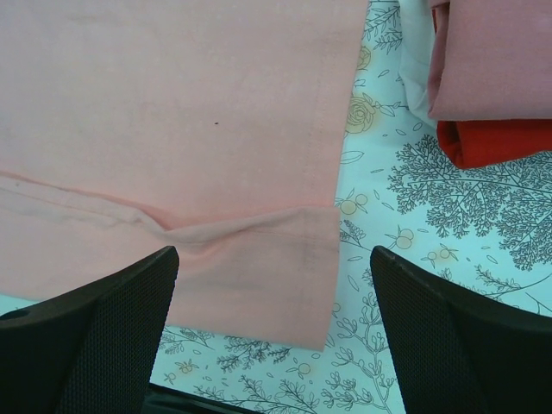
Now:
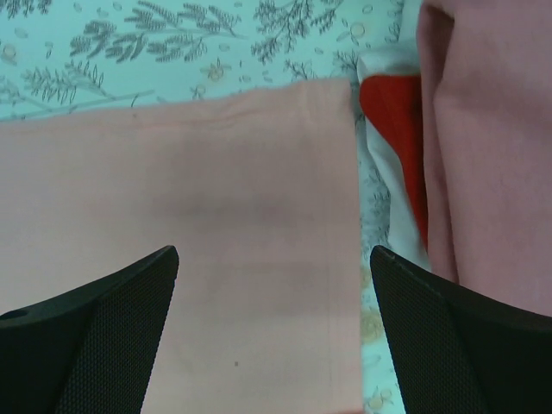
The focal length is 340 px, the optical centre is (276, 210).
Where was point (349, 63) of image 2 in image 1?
out of view
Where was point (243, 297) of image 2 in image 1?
[240, 55]
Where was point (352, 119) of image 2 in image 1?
out of view
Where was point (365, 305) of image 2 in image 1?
[357, 90]
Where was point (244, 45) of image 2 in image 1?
out of view
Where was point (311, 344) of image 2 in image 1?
[295, 121]
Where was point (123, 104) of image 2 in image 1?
out of view
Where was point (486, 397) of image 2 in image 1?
on the gripper
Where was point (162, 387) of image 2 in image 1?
[140, 136]
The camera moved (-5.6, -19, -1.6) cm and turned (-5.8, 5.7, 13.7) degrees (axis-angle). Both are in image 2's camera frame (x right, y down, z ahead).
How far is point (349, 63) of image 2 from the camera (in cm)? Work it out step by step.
Same point in image 1: out of view, so can't triangulate
Depth by eye ≈ 21.9 cm
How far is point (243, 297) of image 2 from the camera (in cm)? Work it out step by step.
Same point in image 1: (240, 55)
Lens distortion: small
With the camera's turn undone = (240, 55) rotated by (5.8, -5.7, -13.7) degrees = (160, 26)
Parallax in y = 26 - 297 = -271 px
Pixels from centre = 26 - 210 = -184 px
Depth = (focal length × move down - pixels from centre × move ahead) / parallax = (340 × (-19) - (-184) × (-1.6)) / (-271) = (-6460 - 294.4) / (-271) = -6754.4 / (-271) = 24.9 cm
